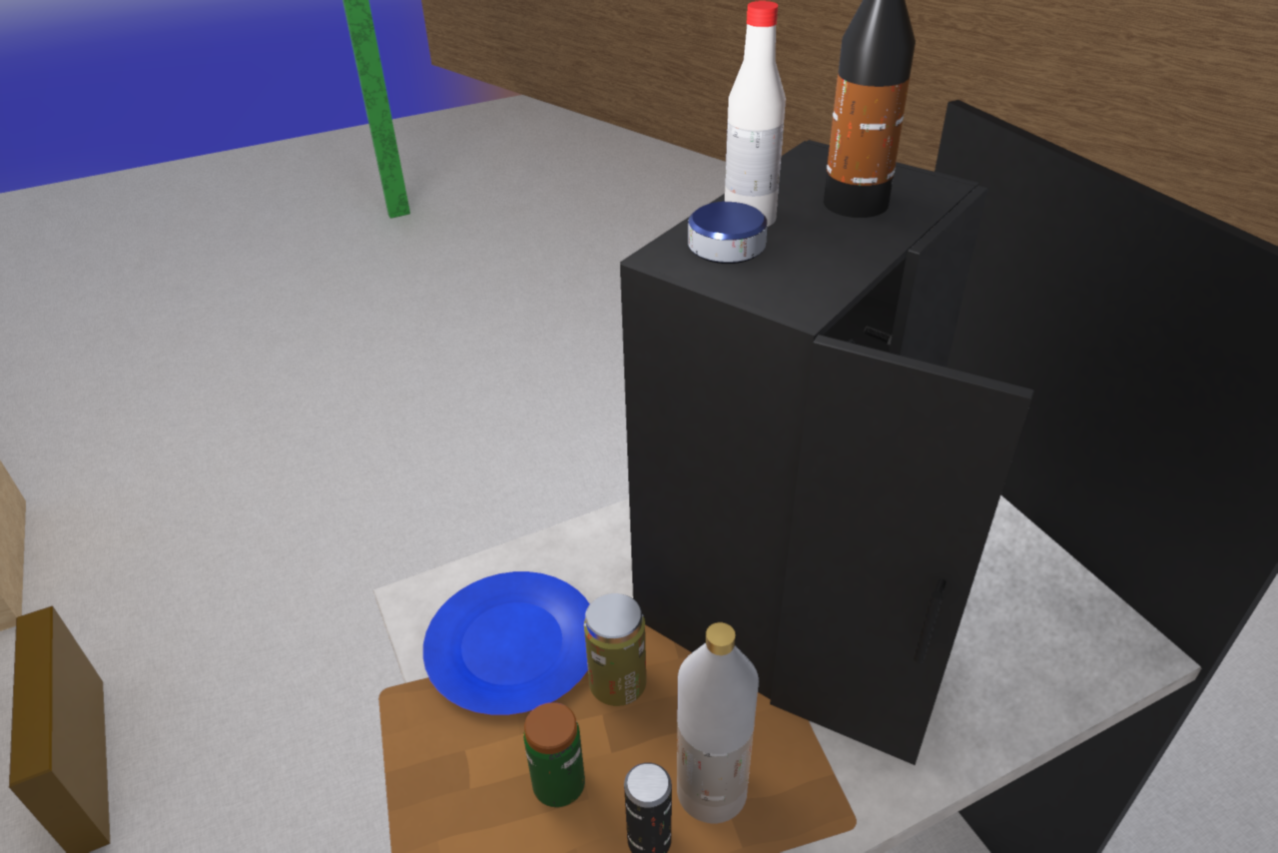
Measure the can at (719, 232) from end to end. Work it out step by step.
True size ≈ 8.2 cm
Edge pixels: (688, 232), (766, 232)
Apparent size = 766 - 688 = 78 px
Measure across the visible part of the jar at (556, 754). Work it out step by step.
True size ≈ 6.3 cm
Edge pixels: (528, 758), (581, 751)
Apparent size = sqrt((581 - 528)^2 + (758 - 751)^2) = 53 px
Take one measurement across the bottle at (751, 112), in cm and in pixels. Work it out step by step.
True size ≈ 5.8 cm
Edge pixels: (729, 110), (784, 115)
Apparent size = sqrt((784 - 729)^2 + (115 - 110)^2) = 55 px
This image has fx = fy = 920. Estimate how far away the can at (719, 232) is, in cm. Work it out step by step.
Distance = focal length * true size / apparent size = 920 * 8.2 / 78 = 96.7 cm
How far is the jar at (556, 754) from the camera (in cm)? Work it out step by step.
Distance = focal length * true size / apparent size = 920 * 6.3 / 53 = 109.4 cm
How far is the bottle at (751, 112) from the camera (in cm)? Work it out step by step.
Distance = focal length * true size / apparent size = 920 * 5.8 / 55 = 97.0 cm
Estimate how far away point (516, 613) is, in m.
1.369
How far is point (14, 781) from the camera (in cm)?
175.4
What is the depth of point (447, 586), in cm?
141.8
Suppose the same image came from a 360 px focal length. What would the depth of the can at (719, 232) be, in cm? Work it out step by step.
Distance = focal length * true size / apparent size = 360 * 8.2 / 78 = 37.8 cm
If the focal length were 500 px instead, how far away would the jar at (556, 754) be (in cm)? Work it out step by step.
Distance = focal length * true size / apparent size = 500 * 6.3 / 53 = 59.4 cm
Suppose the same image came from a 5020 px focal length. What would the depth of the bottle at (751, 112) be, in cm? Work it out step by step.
Distance = focal length * true size / apparent size = 5020 * 5.8 / 55 = 529.4 cm
